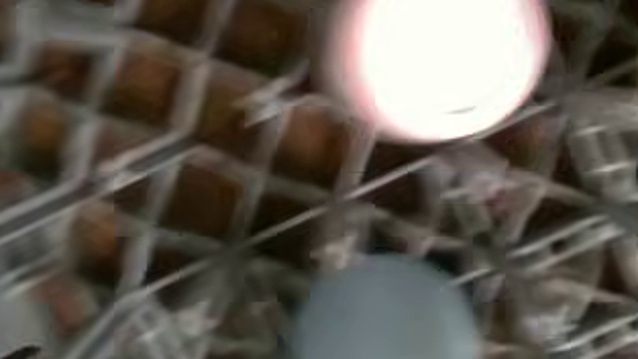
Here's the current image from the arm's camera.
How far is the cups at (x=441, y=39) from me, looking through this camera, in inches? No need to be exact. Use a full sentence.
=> The camera sees the cups at (x=441, y=39) at a depth of 7 in.
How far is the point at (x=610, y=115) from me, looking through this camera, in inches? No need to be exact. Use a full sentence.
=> The camera sees the point at (x=610, y=115) at a depth of 9 in.
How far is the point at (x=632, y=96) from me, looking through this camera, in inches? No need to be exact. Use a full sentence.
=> The camera sees the point at (x=632, y=96) at a depth of 8 in.
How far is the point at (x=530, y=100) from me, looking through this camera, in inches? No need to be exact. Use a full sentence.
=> The camera sees the point at (x=530, y=100) at a depth of 11 in.
